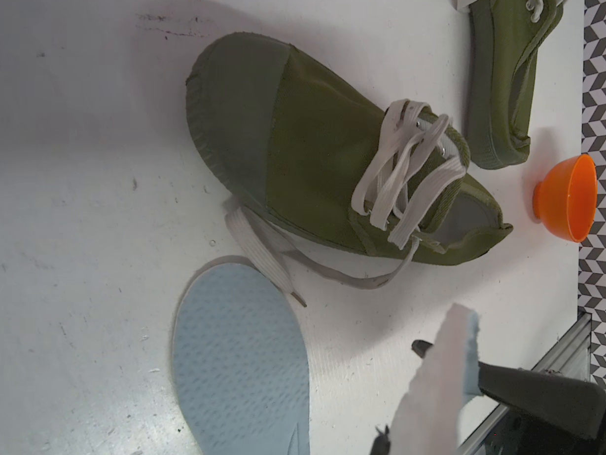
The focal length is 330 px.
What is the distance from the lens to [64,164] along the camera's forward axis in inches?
7.39

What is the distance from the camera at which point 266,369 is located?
0.228 metres

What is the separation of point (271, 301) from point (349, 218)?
0.078 metres

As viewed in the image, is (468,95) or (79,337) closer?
(79,337)

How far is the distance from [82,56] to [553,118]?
0.550m

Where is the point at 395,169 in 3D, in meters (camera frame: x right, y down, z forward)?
(0.051, -0.029, 0.172)

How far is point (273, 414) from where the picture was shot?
0.760 feet

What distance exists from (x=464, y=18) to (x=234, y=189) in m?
0.299

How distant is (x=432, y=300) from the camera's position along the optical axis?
1.060ft

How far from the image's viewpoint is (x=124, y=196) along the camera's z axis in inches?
7.82

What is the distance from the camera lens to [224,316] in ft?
0.710

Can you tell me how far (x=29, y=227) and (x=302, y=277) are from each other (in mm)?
141

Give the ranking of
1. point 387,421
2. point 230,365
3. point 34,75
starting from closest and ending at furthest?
1. point 34,75
2. point 230,365
3. point 387,421

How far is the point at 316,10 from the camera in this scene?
24.7cm

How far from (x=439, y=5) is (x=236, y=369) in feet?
1.117

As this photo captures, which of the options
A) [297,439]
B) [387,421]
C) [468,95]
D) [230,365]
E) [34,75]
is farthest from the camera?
[468,95]

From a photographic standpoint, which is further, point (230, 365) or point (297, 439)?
point (297, 439)

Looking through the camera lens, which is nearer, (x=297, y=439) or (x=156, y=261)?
(x=156, y=261)

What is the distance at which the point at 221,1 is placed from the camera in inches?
8.52

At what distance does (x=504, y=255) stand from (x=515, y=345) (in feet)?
0.451

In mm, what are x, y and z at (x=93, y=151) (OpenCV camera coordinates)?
(-100, -34, 192)

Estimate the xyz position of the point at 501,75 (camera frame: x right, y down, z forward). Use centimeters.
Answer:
(19.1, -13.7, 29.5)

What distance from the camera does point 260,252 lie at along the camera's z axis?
21.3 centimetres
